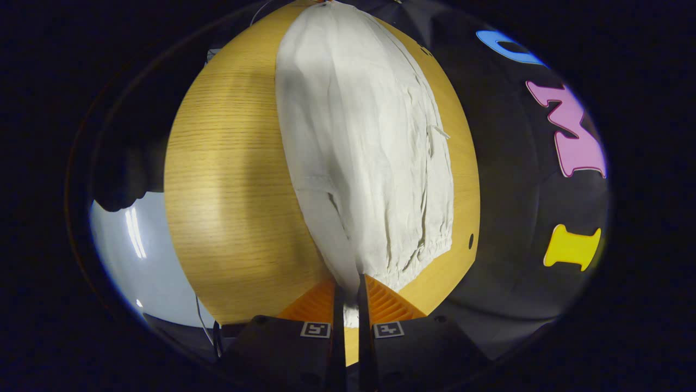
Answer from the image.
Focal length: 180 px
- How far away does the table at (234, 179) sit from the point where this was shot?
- Around 10.0 centimetres.
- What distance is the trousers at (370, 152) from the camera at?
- Around 17.0 centimetres.
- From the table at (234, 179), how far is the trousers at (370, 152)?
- Around 12.8 centimetres.
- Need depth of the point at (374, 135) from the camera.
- Around 17.7 centimetres.
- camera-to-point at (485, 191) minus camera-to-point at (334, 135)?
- Around 41.1 centimetres.
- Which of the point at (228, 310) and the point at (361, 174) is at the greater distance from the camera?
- The point at (361, 174).
